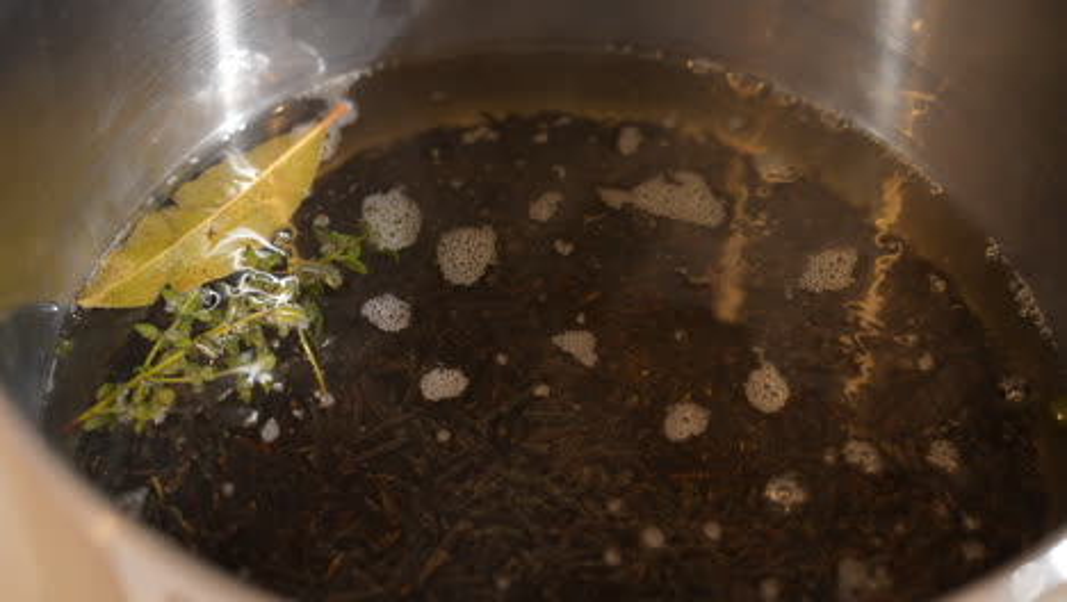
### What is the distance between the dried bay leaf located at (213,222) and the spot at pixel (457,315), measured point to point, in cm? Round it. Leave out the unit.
5

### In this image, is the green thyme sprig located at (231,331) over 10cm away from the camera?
Yep.

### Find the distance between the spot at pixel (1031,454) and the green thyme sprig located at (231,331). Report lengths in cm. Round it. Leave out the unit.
15

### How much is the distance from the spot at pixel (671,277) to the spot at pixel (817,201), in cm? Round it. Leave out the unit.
4

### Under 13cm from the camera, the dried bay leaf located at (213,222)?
Nope.

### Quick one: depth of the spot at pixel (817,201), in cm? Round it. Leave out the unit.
33

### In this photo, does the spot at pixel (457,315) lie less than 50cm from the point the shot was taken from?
Yep.

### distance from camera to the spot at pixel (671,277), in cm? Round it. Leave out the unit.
31

